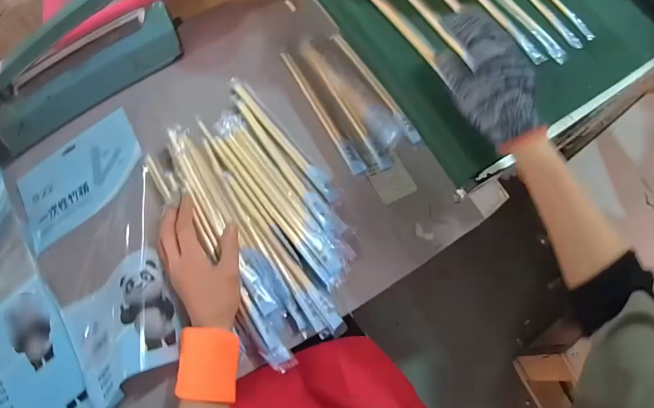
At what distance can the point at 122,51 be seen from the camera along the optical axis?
0.452 m

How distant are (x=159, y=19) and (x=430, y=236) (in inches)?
17.94

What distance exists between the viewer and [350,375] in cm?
45.1

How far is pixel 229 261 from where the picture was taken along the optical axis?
0.391m

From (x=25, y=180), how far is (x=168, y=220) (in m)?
0.259

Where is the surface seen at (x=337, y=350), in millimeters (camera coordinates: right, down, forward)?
(10, 180, 468)

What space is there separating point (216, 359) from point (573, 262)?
34.5 centimetres

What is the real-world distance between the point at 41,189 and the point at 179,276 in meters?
0.260

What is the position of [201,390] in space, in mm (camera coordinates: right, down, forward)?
(-118, 172, 327)

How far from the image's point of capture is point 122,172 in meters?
0.448

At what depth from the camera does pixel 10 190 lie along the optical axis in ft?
1.395

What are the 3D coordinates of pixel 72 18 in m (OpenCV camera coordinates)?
(-0.312, -0.214, 0.366)

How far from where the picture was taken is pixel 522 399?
848 mm

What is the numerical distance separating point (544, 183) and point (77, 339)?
51.3cm

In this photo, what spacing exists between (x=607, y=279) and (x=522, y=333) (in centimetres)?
28.9

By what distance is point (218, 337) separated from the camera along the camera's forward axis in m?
0.347

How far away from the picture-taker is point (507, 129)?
31.9 cm

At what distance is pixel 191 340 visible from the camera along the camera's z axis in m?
0.346
